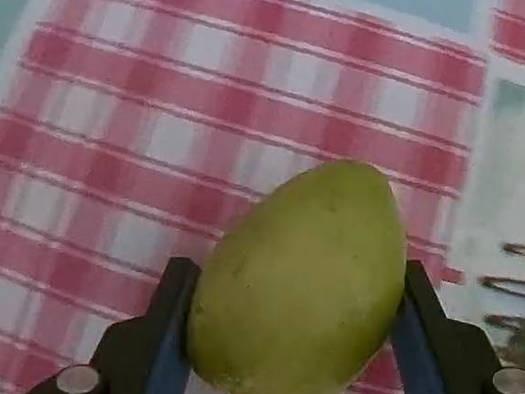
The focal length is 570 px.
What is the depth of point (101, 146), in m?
0.135
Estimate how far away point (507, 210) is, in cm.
14.0
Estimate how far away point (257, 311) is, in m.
0.090
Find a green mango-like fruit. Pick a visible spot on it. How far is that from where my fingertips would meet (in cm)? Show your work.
Where the fingertips would meet: pixel (286, 271), depth ~ 13.1 cm
Green mango-like fruit: pixel (297, 297), depth ~ 9.0 cm
Ahead = object depth - fingertip depth = 9.0 - 13.1 = -4.1 cm
Right of the fingertips ~ 0.2 cm
Down from the fingertips ~ -0.6 cm
Distance = sqrt(ahead**2 + right**2 + down**2) = sqrt((-4.1)**2 + 0.2**2 + (-0.6)**2) = 4.1 cm
